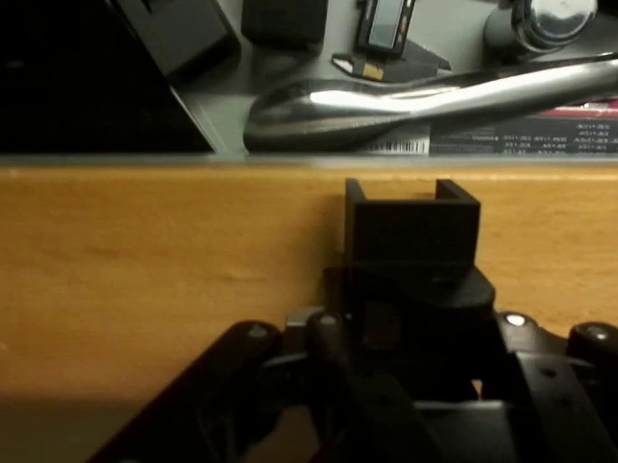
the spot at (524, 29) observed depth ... 249mm
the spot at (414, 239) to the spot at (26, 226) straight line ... 144mm
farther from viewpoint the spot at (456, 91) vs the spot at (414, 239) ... The spot at (456, 91)
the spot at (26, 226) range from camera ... 180mm
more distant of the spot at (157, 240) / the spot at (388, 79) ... The spot at (388, 79)
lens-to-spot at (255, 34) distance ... 261mm
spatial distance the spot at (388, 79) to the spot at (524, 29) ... 82mm
